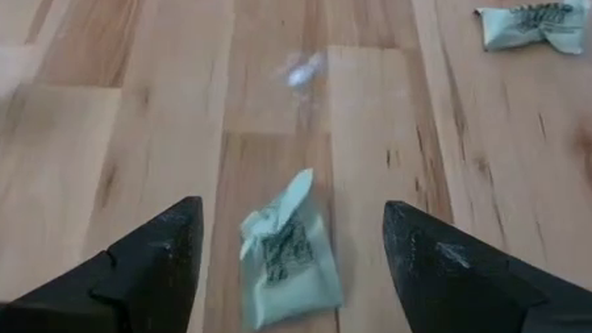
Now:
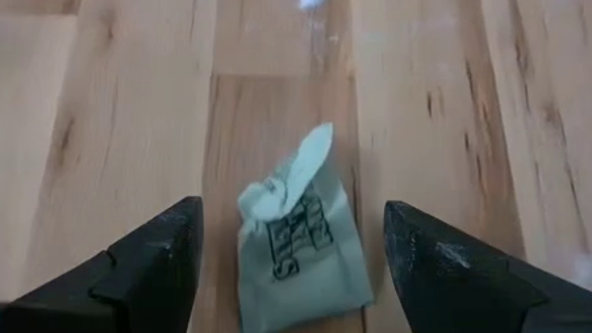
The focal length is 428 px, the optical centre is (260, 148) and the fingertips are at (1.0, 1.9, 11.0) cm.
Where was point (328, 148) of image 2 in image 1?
[309, 185]
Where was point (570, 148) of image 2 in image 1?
[497, 190]
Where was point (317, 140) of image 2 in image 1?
[301, 180]
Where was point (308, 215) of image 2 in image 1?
[293, 235]
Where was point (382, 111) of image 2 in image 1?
[351, 161]
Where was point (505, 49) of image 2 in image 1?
[446, 117]
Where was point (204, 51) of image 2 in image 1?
[216, 116]
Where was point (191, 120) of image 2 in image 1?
[206, 166]
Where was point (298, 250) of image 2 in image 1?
[286, 262]
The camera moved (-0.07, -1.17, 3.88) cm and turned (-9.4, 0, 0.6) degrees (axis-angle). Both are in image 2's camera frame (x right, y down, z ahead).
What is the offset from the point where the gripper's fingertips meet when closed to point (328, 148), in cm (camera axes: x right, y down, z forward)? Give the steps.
Same point in image 1: (309, 185)
Lens distortion: small
Corrected for the turn = (309, 185) rotated by (9.4, 0, -0.6) degrees = (309, 114)
Disparity in y = 114 - 148 = -34 px
Pixels from centre = 114 - 148 = -34 px
Depth = (focal length * move down - pixels from centre * move ahead) / disparity = (428 * (-1.17) - (-34) * 3.88) / (-34) = (-500.76 - (-131.92)) / (-34) = -368.84 / (-34) = 10.8 cm
Right of the camera = (x - centre x) * depth / focal length = (328 - 260) * 10.8 / 428 = 1.7 cm
Down from the camera = (y - centre y) * depth / focal length = (148 - 148) * 10.8 / 428 = 0.0 cm
Offset = (right, down, depth) - fingertips = (1.7, 0.0, 10.8) - (1.0, 1.9, 11.0) = (0.7, -1.9, -0.2) cm
Would the fingertips close on that exact spot? no
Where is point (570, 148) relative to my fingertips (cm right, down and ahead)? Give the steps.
Same point in image 1: (497, 190)
Lens distortion: small
Corrected for the turn = (497, 190) rotated by (9.4, 0, -0.6) degrees = (497, 117)
Disparity in x = 497 - 570 = -73 px
Pixels from centre = 497 - 260 = 237 px
Depth = (focal length * move right - pixels from centre * move ahead) / disparity = (428 * (-0.07) - 237 * 3.88) / (-73) = (-29.96 - 919.56) / (-73) = -949.52 / (-73) = 13.0 cm
Right of the camera = (x - centre x) * depth / focal length = (570 - 260) * 13.0 / 428 = 9.4 cm
Down from the camera = (y - centre y) * depth / focal length = (148 - 148) * 13.0 / 428 = 0.0 cm
Offset = (right, down, depth) - fingertips = (9.4, 0.0, 13.0) - (1.0, 1.9, 11.0) = (8.4, -1.9, 2.0) cm
Would the fingertips close on that exact spot? no
